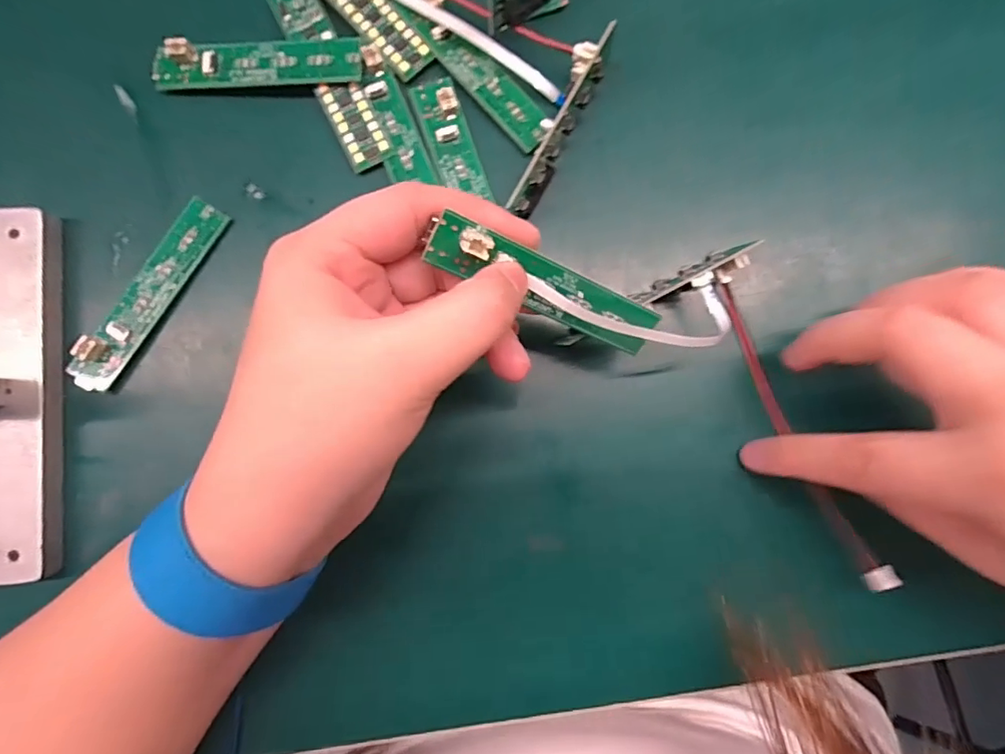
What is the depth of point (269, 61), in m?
0.20
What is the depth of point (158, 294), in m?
0.20
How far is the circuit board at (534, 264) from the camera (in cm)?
16.9
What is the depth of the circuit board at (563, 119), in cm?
20.4
